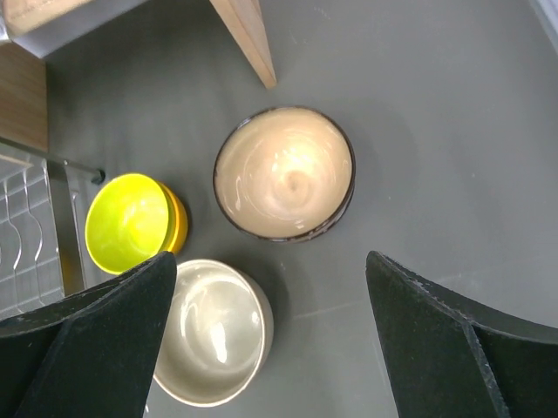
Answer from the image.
The spot at pixel (479, 296) has a depth from the camera of 33.2 cm.
Taking depth into account, the spot at pixel (427, 217) and the spot at pixel (490, 53) are 19.6 cm apart.
From the viewpoint of this photo, the spot at pixel (273, 47) is 45.2 cm away.
The camera is separated from the spot at pixel (427, 217) by 35.9 cm.
The z-distance from the camera to the spot at pixel (490, 53) is 37.1 cm.
The distance between the lens and the spot at pixel (132, 261) is 40.1 cm.
As the crow flies, the spot at pixel (336, 398) to the spot at pixel (437, 87) is 35.6 cm.
